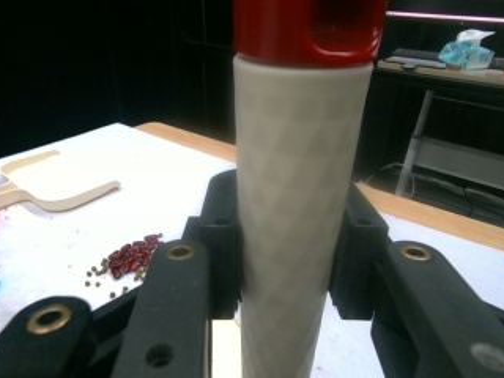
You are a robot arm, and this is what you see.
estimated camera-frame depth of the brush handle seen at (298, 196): 6.7 centimetres
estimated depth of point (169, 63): 170.1 centimetres
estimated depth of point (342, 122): 6.2 centimetres
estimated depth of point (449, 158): 156.1 centimetres
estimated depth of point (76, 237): 39.9 centimetres
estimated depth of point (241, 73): 6.1 centimetres
